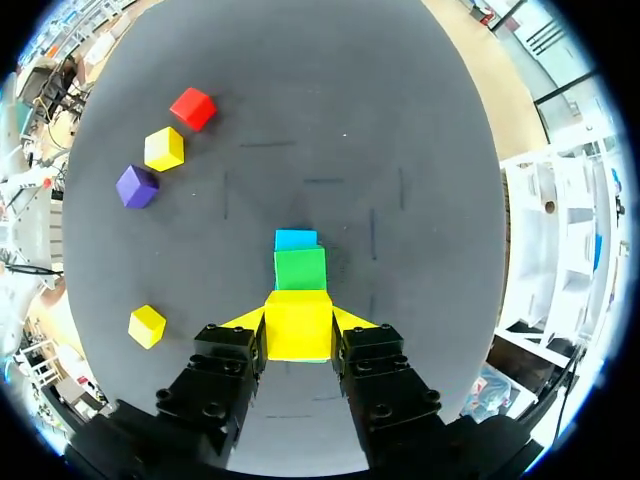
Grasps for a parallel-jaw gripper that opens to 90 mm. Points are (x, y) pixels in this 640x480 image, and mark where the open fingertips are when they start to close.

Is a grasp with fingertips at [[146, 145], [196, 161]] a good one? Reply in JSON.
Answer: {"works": true}

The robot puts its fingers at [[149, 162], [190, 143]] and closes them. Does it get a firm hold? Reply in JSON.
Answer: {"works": true}

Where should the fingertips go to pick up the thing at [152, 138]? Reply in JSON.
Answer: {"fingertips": [[162, 129], [175, 181]]}

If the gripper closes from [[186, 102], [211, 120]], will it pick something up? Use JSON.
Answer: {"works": true}

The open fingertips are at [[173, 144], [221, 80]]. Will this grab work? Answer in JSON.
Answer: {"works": false, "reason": "blocked"}

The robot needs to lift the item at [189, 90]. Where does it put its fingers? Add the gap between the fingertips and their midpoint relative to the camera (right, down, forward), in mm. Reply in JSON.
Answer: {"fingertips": [[165, 117], [235, 104]], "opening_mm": 85, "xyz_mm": [-111, -125, 168]}

